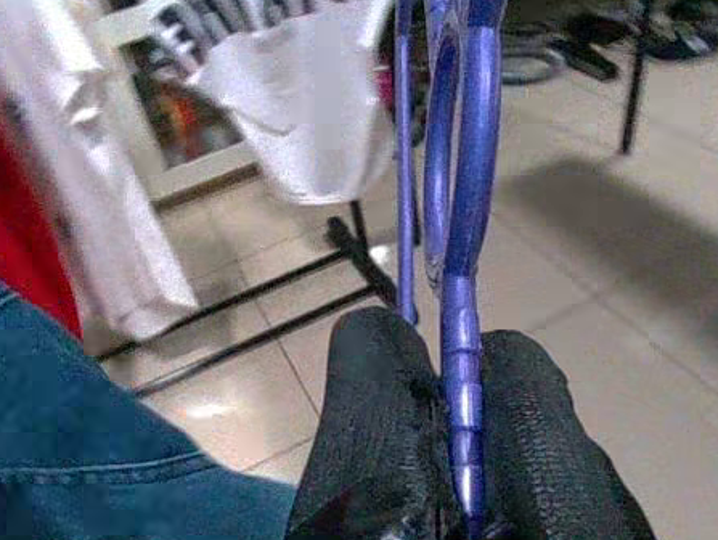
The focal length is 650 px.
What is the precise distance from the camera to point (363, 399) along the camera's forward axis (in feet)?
0.232

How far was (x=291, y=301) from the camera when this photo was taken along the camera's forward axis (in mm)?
1250

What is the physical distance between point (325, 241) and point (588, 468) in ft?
4.294

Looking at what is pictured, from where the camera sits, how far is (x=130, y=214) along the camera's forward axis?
2.953 feet

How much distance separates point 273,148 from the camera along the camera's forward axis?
108.0 cm

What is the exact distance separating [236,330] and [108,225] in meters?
0.367

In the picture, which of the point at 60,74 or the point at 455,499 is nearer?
the point at 455,499

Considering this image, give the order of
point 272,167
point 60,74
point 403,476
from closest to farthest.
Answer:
1. point 403,476
2. point 60,74
3. point 272,167

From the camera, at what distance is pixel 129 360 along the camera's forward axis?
122.8 centimetres

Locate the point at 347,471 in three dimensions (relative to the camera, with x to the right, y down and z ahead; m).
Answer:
(-0.001, 0.020, 0.062)

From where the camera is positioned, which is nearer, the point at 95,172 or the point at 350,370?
the point at 350,370

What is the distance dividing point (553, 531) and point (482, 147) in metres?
0.046

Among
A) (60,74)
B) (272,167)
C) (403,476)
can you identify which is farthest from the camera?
(272,167)

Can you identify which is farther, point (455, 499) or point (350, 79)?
point (350, 79)

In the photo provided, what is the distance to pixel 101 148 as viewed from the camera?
0.841m

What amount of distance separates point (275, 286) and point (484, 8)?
48.18 inches

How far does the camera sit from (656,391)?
37.07 inches

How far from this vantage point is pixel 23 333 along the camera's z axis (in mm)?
249

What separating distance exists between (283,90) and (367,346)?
98.3cm

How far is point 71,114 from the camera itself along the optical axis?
0.806m

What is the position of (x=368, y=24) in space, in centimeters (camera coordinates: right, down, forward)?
(1.3, -33.3, 89.4)

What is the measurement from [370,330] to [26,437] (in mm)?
201

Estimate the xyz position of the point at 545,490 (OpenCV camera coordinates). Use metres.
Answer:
(0.018, 0.021, 0.061)
